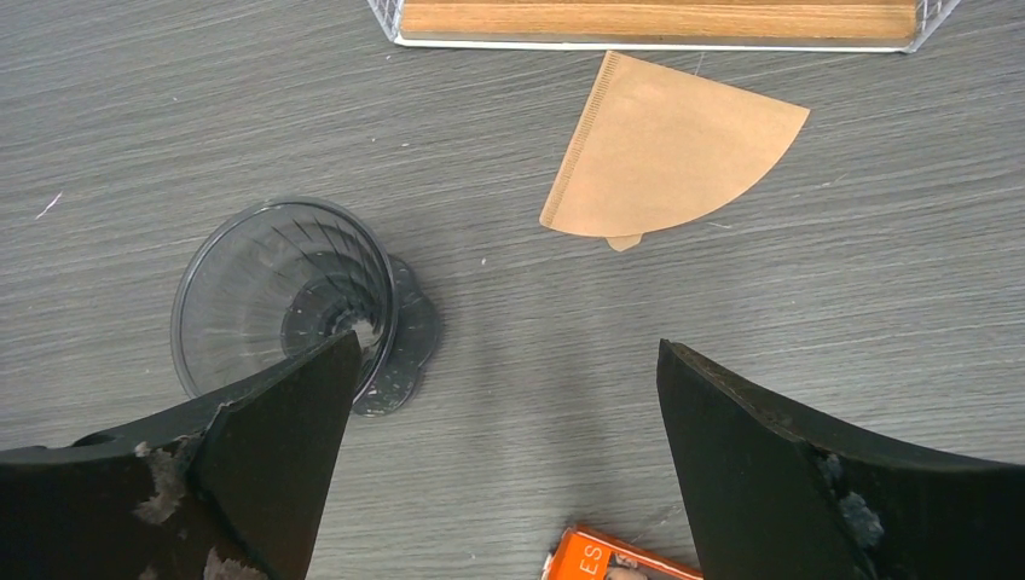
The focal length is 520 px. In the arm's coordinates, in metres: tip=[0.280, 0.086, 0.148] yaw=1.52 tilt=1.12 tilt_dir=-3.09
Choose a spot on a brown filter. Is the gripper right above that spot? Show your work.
Brown filter: pixel (681, 138)
Spot straight below the gripper: (558, 380)
Gap right in the image ≈ 0.070 m
Gap up in the image ≈ 0.134 m
Image right, in the arm's axes = (cos(yaw), sin(yaw)) = (cos(1.52), sin(1.52)) = (0.051, 0.999)
Image up, in the arm's axes = (-sin(yaw), cos(yaw)) = (-0.999, 0.051)
Move = gap right * image right + gap up * image up = 0.070 * (0.051, 0.999) + 0.134 * (-0.999, 0.051) = (-0.130, 0.077) m
Target = tip + move = (0.280, 0.086) + (-0.130, 0.077) = (0.150, 0.163) m
Distance to move = sqrt((-0.130)^2 + 0.077^2) = 0.151 m
Lined up (within 0.02 m)? 0.151 >= 0.02, so no
